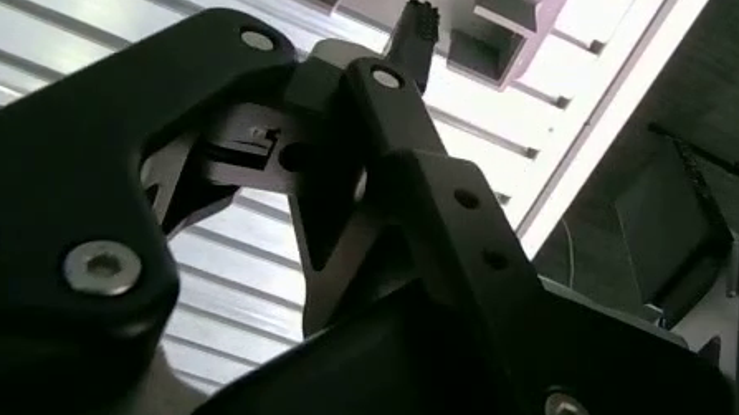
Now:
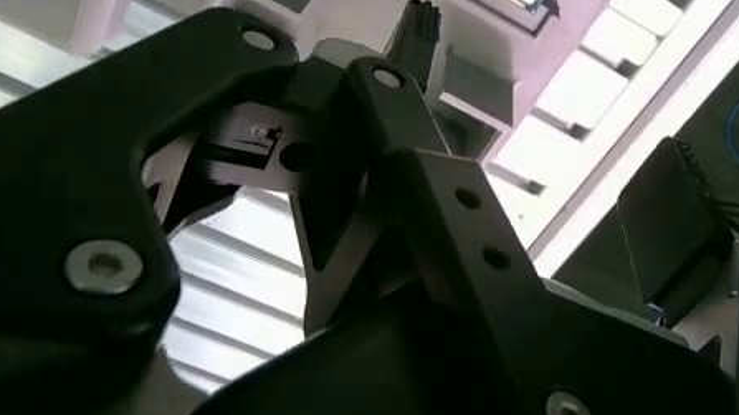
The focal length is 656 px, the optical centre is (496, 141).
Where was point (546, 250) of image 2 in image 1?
[573, 164]
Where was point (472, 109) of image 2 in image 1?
[504, 21]
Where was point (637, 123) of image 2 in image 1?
[644, 38]
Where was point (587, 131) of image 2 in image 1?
[603, 45]
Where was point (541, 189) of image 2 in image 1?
[567, 103]
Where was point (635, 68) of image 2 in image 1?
out of view
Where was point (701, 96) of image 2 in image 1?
[699, 5]
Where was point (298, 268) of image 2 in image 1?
hidden
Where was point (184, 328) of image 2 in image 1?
[263, 259]
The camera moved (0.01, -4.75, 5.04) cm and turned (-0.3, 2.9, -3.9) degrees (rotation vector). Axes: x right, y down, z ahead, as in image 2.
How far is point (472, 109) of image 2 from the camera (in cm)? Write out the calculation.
Match in image 1: (504, 21)
Lens distortion: small
Without the rotation = (504, 21) rotated by (0.3, -2.9, 3.9) degrees = (479, 17)
Parallax in y = 17 - 109 = -92 px
Pixels from centre = 17 - 141 = -124 px
Depth = (focal length · move down - pixels from centre · move ahead) / parallax = (656 · (-4.75) - (-124) · 5.04) / (-92) = (-3116 - (-624.96)) / (-92) = -2491.04 / (-92) = 27.1 cm
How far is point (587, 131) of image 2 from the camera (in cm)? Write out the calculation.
Match in image 1: (603, 45)
Lens distortion: small
Without the rotation = (603, 45) rotated by (0.3, -2.9, 3.9) degrees = (576, 49)
Parallax in y = 49 - 131 = -82 px
Pixels from centre = 49 - 141 = -92 px
Depth = (focal length · move down - pixels from centre · move ahead) / parallax = (656 · (-4.75) - (-92) · 5.04) / (-82) = (-3116 - (-463.68)) / (-82) = -2652.32 / (-82) = 32.3 cm
